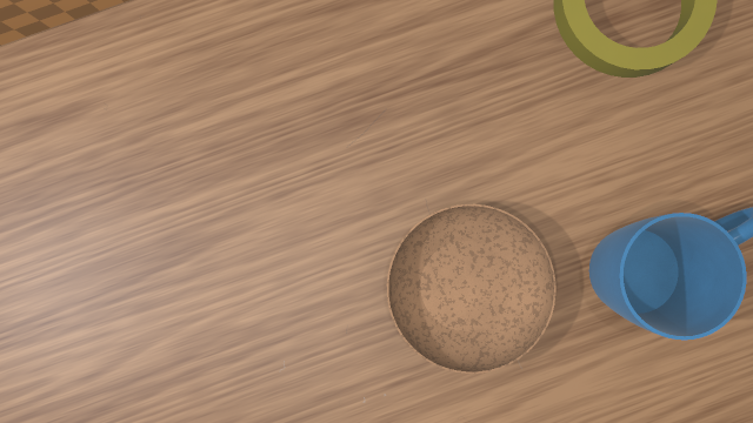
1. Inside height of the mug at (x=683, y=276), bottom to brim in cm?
7.9
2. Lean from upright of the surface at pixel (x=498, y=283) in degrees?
90
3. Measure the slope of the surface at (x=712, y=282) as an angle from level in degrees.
86
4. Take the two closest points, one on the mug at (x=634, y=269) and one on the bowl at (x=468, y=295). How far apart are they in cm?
2.8
